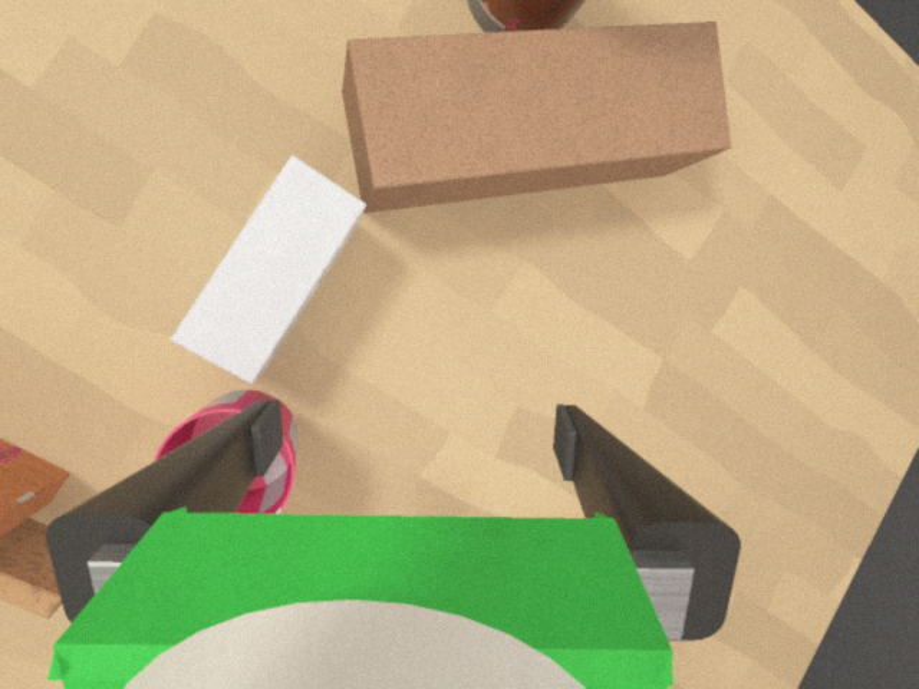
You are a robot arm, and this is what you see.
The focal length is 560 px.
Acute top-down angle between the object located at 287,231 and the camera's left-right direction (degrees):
58°
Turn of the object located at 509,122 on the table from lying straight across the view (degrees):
10°
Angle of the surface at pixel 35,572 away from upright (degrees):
0°
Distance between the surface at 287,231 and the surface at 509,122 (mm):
119 mm
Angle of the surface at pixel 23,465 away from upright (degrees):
0°
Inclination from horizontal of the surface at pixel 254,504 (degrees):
90°
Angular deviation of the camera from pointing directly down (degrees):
15°
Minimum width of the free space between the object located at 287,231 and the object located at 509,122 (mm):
7 mm
